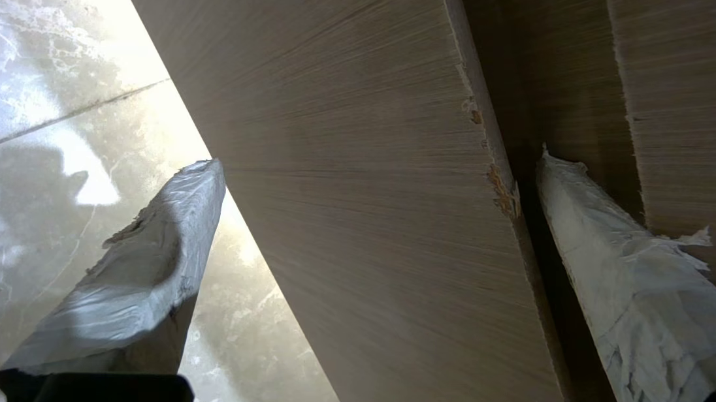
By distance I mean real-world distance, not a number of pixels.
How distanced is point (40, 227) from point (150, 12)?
29.3 cm

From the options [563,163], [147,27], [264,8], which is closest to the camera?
[563,163]

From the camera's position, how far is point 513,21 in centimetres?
10.3

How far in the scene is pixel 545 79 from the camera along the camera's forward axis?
105 millimetres

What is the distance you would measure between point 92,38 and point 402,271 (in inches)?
17.84

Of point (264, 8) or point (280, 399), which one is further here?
point (280, 399)

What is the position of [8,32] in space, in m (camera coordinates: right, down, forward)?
(-0.343, -0.165, 0.398)

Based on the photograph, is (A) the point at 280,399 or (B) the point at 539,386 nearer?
(B) the point at 539,386

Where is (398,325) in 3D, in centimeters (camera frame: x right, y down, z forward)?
(1.8, 5.7, 19.3)

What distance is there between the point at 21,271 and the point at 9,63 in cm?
20.8

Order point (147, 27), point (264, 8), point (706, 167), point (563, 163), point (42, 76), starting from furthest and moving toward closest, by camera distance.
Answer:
point (42, 76) > point (147, 27) > point (264, 8) > point (563, 163) > point (706, 167)

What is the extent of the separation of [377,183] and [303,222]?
0.279 ft

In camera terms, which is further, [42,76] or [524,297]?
[42,76]

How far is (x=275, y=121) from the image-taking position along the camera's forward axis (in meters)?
0.189

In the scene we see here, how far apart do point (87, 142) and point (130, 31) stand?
5.20 inches

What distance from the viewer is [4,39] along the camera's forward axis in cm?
39.7

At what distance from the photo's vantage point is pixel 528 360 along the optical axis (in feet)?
0.433

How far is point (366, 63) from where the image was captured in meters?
0.123

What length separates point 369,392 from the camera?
11.14 inches

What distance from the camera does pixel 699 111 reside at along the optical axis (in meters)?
0.077

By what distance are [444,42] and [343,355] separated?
0.753 ft

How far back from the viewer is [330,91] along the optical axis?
14.4cm

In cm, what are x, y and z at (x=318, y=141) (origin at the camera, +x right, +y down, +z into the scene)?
(-1.6, -2.4, 16.7)
